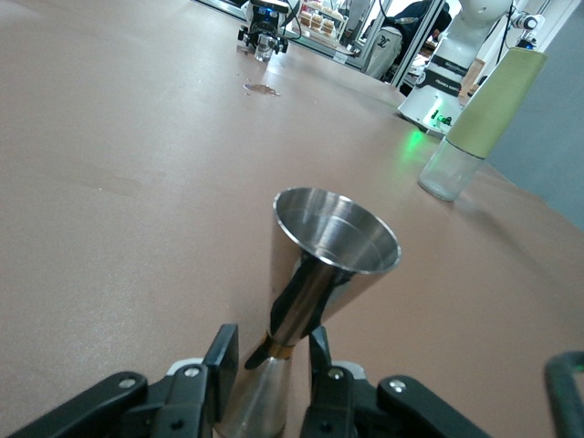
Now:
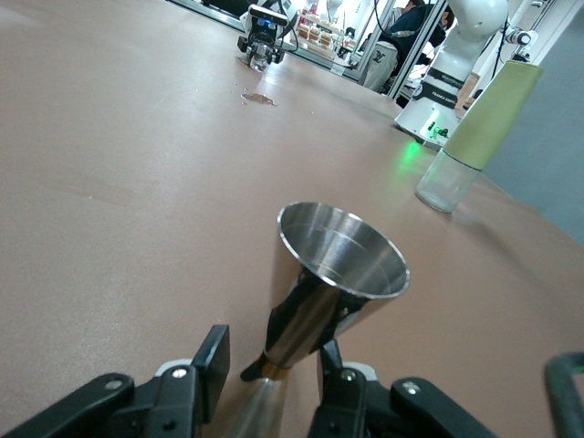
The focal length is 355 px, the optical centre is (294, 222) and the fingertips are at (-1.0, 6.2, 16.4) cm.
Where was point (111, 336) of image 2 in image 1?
[125, 320]
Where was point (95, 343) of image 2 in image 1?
[110, 327]
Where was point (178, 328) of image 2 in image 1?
[188, 314]
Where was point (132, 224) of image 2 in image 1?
[141, 215]
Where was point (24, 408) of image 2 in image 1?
[46, 392]
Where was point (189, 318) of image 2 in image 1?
[198, 303]
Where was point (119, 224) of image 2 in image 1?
[128, 214]
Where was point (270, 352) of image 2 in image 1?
[276, 333]
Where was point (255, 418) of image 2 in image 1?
[261, 396]
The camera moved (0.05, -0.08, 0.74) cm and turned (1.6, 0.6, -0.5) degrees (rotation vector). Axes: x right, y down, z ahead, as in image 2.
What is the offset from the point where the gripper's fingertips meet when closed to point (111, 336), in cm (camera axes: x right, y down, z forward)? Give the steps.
Match in image 1: (125, 320)
Lens distortion: small
Without the rotation = (125, 320) rotated by (-1.6, -0.6, 0.5) degrees = (118, 330)
Shift in x = 118 - 111 = 7 px, too small to triangulate
Estimated depth ≈ 18.6 cm
Right of the camera = (x - centre x) × depth / focal length = (111 - 294) × 18.6 / 355 = -9.6 cm
Down from the camera = (y - centre y) × depth / focal length = (336 - 222) × 18.6 / 355 = 6.0 cm
From the fingertips = (right, down, depth) - fingertips = (-9.6, 6.0, 18.6) - (-1.0, 6.2, 16.4) = (-8.6, -0.2, 2.2) cm
Would the fingertips close on that exact spot? no
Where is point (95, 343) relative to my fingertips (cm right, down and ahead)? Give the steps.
Match in image 1: (110, 327)
Lens distortion: small
Without the rotation = (110, 327) rotated by (-1.6, -0.6, 0.5) degrees = (103, 337)
Shift in x = 103 - 95 = 8 px, too small to triangulate
Estimated depth ≈ 17.9 cm
Right of the camera ≈ -10.2 cm
Down from the camera ≈ 6.2 cm
From the fingertips = (right, down, depth) - fingertips = (-10.2, 6.2, 17.9) - (-1.0, 6.2, 16.4) = (-9.2, 0.0, 1.5) cm
Would the fingertips close on that exact spot? no
